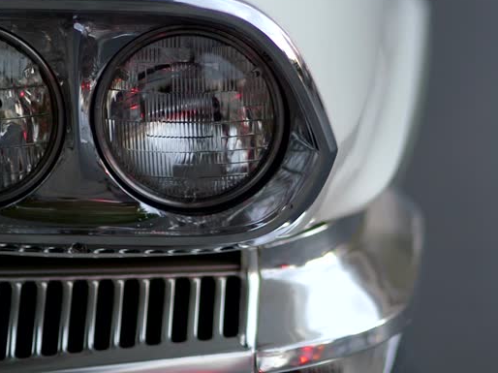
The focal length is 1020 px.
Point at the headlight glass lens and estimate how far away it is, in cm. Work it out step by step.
Position in the image: (188, 118)
Edge pixels: (95, 122), (279, 114)
Size in pixels = sqrt((279 - 95)^2 + (122 - 114)^2) = 184 px
Actual size: about 14.1 cm
Depth = focal length * actual size / size in pixels = 1020 * 14.1 / 184 = 78.2 cm
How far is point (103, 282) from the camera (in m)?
0.86
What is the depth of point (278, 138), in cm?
79.4
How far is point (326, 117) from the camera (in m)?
0.78
